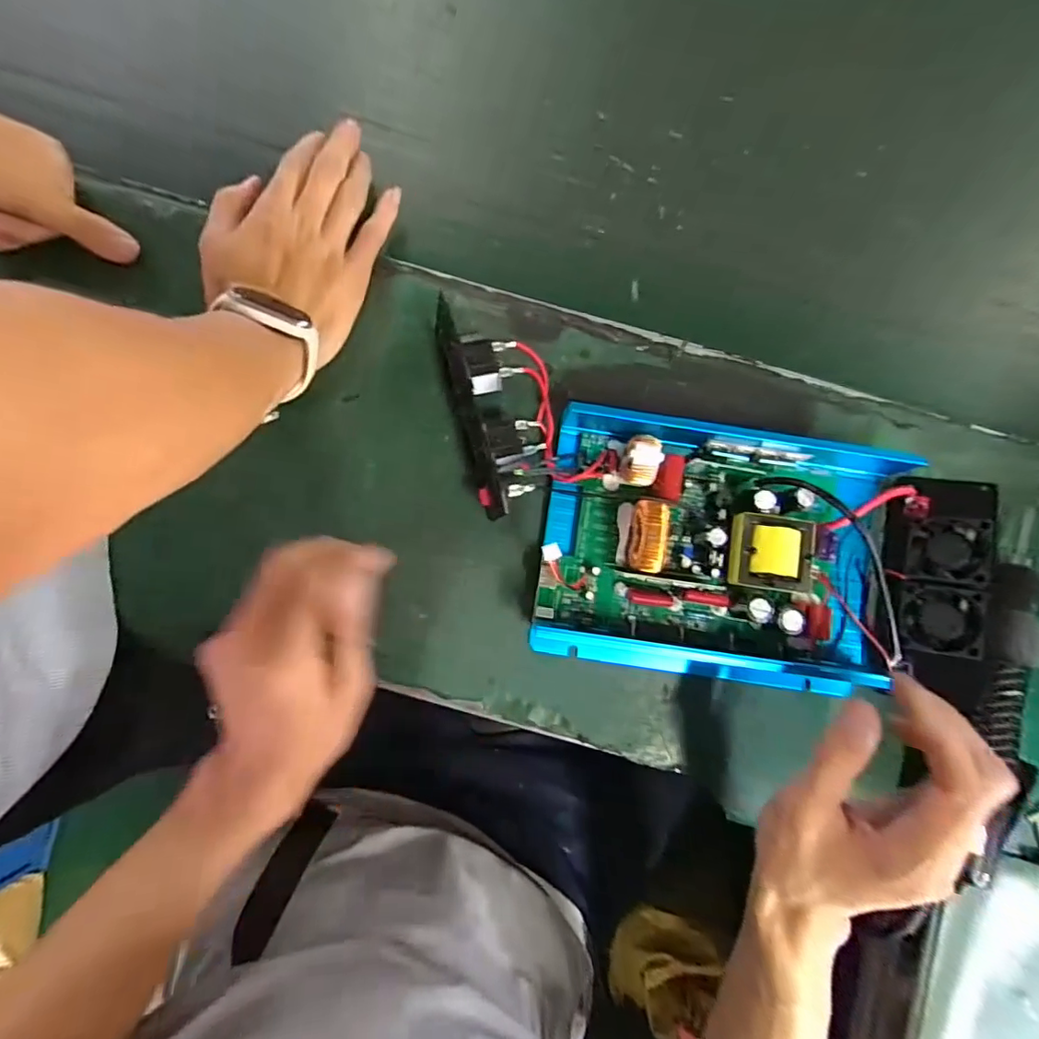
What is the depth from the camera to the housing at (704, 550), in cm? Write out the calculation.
Edges: (543, 525), (870, 575)
True span across the view ≈ 21.1 cm
Apparent span = √((870 − 543)² + (575 − 525)²) = 331 px
Focal length ≈ 540 px
Depth = focal length × true span / apparent span = 540 × 21.1 / 331 = 34.4 cm
